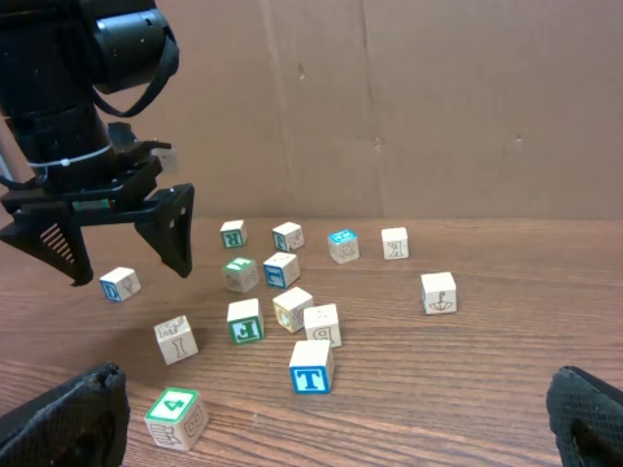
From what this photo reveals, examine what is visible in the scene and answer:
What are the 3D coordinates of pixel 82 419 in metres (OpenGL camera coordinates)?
(-0.043, -0.035, -0.083)

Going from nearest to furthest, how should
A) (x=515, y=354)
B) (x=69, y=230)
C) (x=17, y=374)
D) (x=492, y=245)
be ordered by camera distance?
1. (x=515, y=354)
2. (x=69, y=230)
3. (x=17, y=374)
4. (x=492, y=245)

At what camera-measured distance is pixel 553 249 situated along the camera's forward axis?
1.561 feet

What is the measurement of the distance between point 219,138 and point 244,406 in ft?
1.54

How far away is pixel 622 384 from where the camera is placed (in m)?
0.29

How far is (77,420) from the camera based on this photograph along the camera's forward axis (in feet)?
0.27

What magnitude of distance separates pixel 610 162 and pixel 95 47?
55.2 cm

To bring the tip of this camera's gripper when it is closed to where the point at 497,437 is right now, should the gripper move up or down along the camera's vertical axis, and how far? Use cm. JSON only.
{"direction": "down", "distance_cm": 10.5}

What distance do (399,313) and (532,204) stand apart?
10.74 inches

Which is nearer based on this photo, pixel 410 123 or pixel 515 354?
pixel 515 354

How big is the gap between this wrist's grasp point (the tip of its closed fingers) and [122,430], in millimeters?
52

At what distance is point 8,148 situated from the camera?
0.96 meters

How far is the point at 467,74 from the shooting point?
1.670ft

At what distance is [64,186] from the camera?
1.082 ft

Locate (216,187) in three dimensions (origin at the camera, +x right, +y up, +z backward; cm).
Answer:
(-16.3, 8.0, -74.9)

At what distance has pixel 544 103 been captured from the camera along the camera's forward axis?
48.8 centimetres

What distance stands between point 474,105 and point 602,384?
0.51 m

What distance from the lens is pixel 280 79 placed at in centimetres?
60.9

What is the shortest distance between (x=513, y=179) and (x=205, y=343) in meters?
0.43

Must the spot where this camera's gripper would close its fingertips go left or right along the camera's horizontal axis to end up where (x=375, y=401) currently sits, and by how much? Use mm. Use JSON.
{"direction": "right", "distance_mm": 42}

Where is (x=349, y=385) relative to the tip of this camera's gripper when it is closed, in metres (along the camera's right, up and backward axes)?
(0.024, -0.091, -0.249)

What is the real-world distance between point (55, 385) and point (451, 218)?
0.50 meters

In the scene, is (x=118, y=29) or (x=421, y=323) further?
(x=421, y=323)

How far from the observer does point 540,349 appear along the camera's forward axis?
33.9 cm

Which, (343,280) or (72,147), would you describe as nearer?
(72,147)

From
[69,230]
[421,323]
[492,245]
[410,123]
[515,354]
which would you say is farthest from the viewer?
[410,123]

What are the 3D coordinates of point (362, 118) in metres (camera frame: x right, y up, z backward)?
(0.073, 0.161, -0.587)
